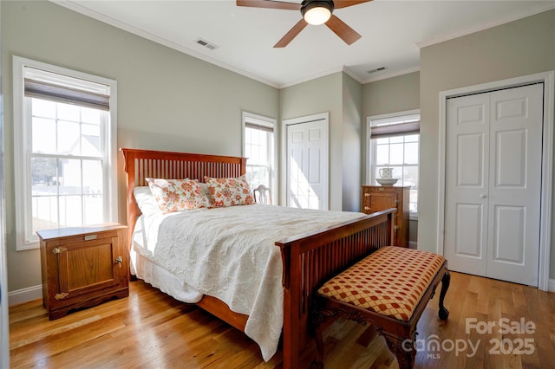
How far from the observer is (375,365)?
1638 mm

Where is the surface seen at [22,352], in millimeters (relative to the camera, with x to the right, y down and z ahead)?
(-1637, 1079, 1733)

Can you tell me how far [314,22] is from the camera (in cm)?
223

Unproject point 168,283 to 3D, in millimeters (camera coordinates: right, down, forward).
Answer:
(-949, 866, 2352)

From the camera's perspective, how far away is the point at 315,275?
1.66 meters

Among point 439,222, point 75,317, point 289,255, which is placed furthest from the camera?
point 439,222

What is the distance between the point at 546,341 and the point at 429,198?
69.6 inches

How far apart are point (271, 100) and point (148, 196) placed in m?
2.91

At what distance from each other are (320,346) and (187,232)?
1276 millimetres

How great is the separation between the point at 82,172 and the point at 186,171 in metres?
1.09

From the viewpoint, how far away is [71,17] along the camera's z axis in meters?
2.64

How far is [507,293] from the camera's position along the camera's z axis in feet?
8.67

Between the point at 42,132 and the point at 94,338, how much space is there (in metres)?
1.97

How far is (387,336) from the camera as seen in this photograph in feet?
4.36

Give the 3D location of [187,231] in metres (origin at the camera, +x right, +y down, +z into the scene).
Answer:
(-0.73, 0.38, 2.18)

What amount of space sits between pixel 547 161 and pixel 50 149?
4.90 m

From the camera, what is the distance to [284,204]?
4969mm

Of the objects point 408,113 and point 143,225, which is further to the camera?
point 408,113

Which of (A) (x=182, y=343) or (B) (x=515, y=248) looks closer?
(A) (x=182, y=343)

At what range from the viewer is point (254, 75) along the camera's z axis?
450 centimetres

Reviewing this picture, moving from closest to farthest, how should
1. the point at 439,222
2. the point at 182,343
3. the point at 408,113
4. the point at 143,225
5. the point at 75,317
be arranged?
the point at 182,343
the point at 75,317
the point at 143,225
the point at 439,222
the point at 408,113

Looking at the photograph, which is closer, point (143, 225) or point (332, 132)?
point (143, 225)

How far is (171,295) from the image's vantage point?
2355 millimetres
